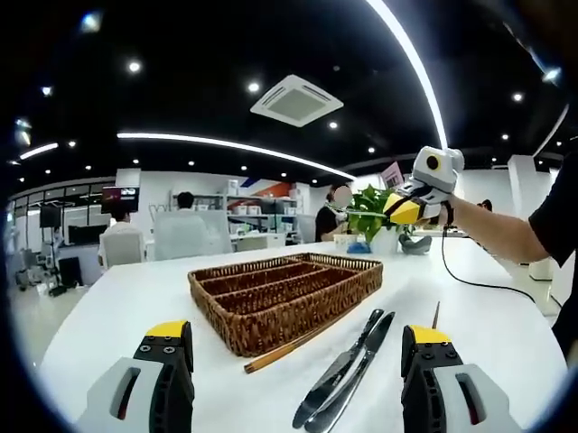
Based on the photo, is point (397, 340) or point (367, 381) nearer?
point (367, 381)

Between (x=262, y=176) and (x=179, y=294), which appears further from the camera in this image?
(x=262, y=176)

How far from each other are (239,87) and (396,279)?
102.64 inches

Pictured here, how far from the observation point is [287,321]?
201 mm

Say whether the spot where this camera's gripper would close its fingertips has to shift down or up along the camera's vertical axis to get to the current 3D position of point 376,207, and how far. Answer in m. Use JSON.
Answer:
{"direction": "up", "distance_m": 0.160}

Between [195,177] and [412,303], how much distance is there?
4.789 meters

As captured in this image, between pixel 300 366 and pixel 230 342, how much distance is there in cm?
7.9

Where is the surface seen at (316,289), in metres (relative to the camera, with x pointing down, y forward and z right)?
(0.107, 0.358, 0.034)

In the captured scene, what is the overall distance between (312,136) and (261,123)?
40.05 inches

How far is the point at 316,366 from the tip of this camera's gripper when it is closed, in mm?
90

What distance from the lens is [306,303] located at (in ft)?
0.724

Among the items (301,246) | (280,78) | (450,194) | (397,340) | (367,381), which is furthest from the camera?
(280,78)

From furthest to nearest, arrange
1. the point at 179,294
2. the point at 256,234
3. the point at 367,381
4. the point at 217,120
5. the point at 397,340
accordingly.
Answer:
the point at 256,234 → the point at 217,120 → the point at 179,294 → the point at 397,340 → the point at 367,381

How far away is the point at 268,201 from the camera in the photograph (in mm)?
4372

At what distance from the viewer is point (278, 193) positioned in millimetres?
5214

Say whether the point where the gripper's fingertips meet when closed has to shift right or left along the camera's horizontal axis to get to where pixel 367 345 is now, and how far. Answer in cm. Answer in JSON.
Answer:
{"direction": "right", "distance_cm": 7.9}

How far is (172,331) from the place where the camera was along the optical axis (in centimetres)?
7.8

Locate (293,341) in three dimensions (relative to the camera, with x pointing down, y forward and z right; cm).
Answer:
(12.8, 20.2, -0.6)

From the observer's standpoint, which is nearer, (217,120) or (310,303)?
(310,303)

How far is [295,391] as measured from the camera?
0.120 m

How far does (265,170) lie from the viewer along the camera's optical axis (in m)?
4.878

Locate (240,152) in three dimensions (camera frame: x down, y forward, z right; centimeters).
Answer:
(-181.3, 384.4, -130.3)

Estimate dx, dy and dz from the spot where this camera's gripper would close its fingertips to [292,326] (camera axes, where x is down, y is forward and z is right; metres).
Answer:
(0.058, 0.082, -0.006)

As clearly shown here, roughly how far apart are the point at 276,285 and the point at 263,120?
3082mm

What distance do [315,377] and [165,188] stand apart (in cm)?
464.4

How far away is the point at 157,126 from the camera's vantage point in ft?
7.004

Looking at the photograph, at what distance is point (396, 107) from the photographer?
2.110m
